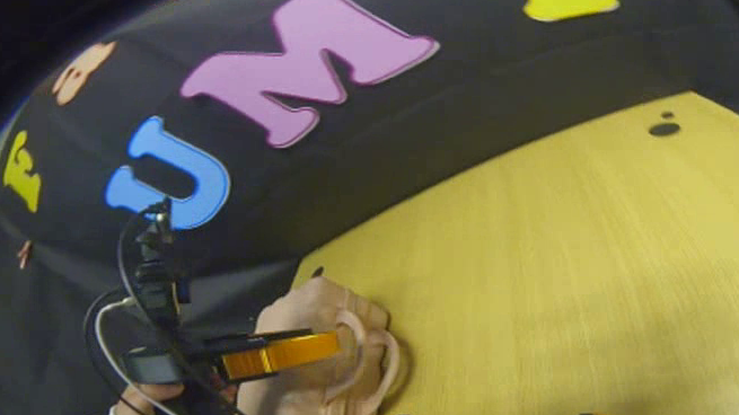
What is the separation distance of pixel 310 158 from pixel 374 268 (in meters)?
0.301

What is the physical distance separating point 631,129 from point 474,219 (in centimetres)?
33.5

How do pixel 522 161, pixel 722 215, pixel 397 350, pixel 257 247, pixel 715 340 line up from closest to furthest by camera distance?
pixel 715 340, pixel 722 215, pixel 397 350, pixel 522 161, pixel 257 247

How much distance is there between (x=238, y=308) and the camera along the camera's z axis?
3.143 feet

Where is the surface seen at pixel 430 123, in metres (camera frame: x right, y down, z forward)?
(0.101, -0.189, 0.636)

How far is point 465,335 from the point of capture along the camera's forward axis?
1.257 ft

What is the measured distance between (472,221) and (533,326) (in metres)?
0.255

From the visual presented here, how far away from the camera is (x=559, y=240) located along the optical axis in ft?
1.243

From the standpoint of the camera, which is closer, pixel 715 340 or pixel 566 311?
pixel 715 340

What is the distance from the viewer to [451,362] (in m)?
0.367

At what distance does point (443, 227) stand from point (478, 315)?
232mm

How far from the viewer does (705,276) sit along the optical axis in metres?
0.200

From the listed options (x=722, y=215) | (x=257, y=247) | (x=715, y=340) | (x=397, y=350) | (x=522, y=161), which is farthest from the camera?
(x=257, y=247)

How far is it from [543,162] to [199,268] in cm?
94.2

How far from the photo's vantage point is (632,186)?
0.352m

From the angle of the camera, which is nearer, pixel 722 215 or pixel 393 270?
pixel 722 215

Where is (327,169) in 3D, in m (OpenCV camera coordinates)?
(-0.095, -0.098, 0.732)

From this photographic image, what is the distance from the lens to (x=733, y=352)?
0.427ft

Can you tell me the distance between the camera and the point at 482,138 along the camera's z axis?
64.6 centimetres

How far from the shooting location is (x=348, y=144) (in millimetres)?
684

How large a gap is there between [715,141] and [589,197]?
9.80 inches

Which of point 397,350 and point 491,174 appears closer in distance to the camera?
point 397,350

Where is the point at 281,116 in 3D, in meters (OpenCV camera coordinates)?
(-0.190, -0.220, 0.632)
